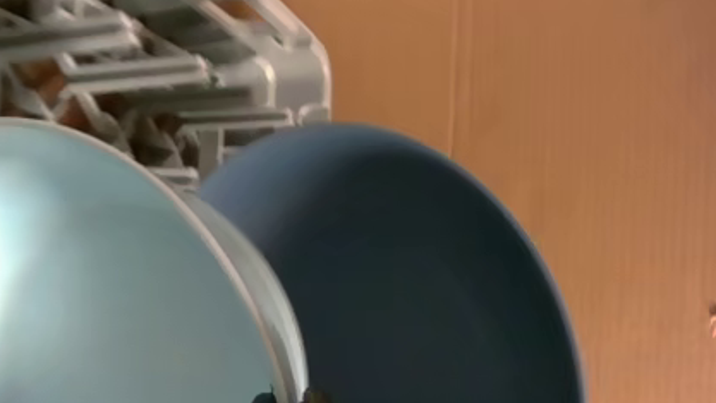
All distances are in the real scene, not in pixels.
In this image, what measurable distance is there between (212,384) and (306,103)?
1.021ft

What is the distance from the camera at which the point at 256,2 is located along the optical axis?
31.0 cm

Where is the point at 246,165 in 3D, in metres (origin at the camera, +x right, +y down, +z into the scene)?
(-0.050, -0.016, 0.245)

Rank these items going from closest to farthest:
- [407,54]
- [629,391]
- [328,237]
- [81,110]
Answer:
1. [328,237]
2. [81,110]
3. [629,391]
4. [407,54]

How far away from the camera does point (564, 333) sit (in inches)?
7.20

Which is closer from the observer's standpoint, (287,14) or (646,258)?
(287,14)

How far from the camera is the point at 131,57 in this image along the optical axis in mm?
292

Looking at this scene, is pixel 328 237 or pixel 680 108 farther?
pixel 680 108

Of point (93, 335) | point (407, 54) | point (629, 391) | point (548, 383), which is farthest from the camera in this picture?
point (407, 54)

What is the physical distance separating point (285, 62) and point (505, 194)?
0.21 metres

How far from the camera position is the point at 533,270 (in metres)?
0.19

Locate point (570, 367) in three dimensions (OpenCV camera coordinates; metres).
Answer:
(0.066, 0.053, 0.184)

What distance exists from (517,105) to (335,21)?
0.18 metres

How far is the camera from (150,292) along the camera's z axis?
12.1 cm

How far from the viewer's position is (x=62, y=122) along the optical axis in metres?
0.27

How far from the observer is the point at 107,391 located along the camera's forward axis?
0.411 ft

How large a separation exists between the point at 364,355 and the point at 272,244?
6.6cm

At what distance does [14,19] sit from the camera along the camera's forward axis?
23.6 cm

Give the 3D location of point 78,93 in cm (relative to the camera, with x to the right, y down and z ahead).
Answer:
(-14.8, -5.8, 28.0)

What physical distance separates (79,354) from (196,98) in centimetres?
24.3

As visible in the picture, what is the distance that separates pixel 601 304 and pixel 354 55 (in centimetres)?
29.5

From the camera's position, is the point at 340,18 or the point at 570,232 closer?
the point at 570,232

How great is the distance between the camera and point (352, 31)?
1.742ft
